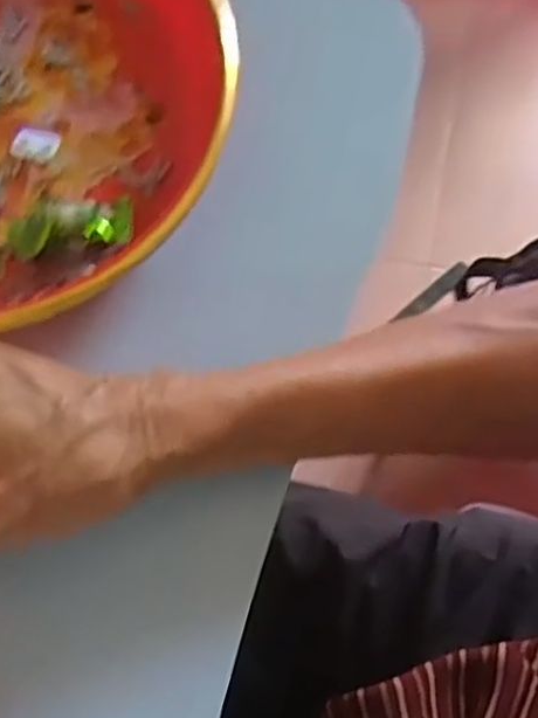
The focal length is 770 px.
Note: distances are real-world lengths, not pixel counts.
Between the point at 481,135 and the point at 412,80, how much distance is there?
1.503 meters

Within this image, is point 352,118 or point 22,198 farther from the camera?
point 352,118

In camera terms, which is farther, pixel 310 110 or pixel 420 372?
pixel 310 110

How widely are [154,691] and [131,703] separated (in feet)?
0.034

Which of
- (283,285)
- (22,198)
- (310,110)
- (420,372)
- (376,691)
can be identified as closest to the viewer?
(420,372)

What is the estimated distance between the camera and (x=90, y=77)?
34.6 cm

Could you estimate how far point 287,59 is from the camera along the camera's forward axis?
0.405 meters

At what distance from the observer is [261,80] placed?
415 mm

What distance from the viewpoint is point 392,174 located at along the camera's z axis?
0.444m

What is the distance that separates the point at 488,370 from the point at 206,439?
0.100m

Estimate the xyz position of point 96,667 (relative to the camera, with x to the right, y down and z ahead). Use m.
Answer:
(-0.067, 0.121, 0.281)

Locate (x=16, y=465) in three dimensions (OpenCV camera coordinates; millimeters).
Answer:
(-72, 30, 209)

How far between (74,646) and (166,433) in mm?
108

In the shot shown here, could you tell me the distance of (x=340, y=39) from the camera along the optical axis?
1.294ft

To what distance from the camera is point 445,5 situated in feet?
4.882

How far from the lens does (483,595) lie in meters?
0.419

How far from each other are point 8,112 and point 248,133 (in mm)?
143

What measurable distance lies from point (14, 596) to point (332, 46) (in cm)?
29.3

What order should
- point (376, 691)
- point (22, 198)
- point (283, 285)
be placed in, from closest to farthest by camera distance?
point (22, 198) → point (376, 691) → point (283, 285)

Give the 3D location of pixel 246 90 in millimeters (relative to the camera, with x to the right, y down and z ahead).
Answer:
(-14, -133, 419)

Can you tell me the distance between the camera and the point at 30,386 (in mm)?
218

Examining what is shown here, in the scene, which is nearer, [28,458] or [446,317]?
[28,458]

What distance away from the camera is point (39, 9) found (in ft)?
1.167
